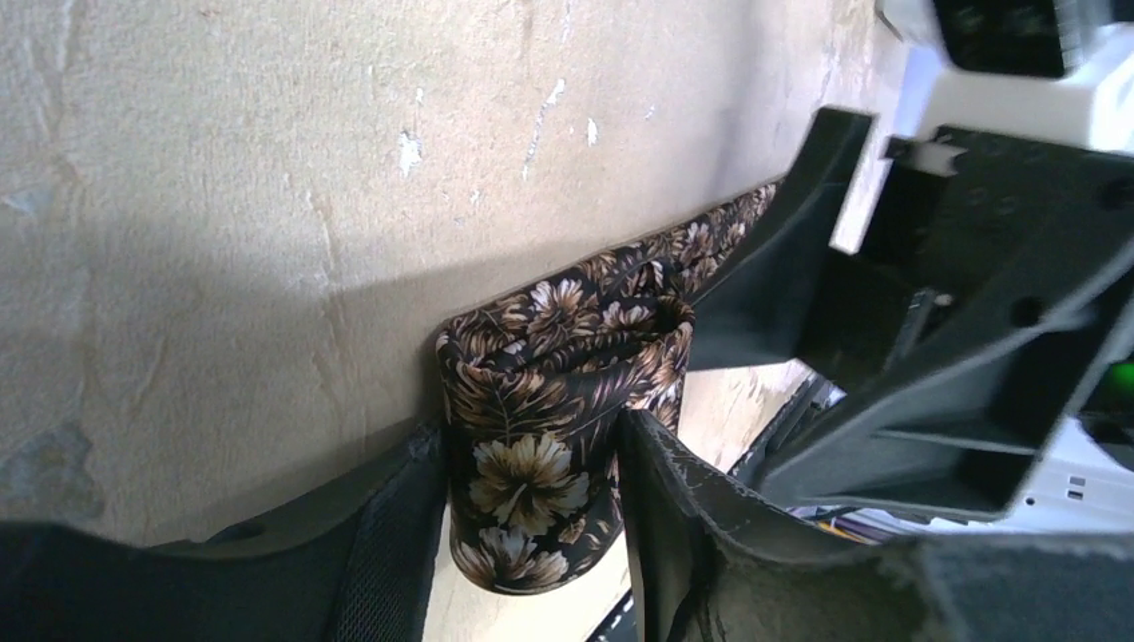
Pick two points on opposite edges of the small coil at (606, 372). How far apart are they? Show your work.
Physical size ~ 6.4 cm
Opposite edges: (470, 311), (680, 406)
Size in pixels = sqrt((680 - 470)**2 + (406 - 311)**2) = 230 px
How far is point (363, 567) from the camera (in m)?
0.079
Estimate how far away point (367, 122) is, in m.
0.114
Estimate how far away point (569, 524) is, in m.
0.142
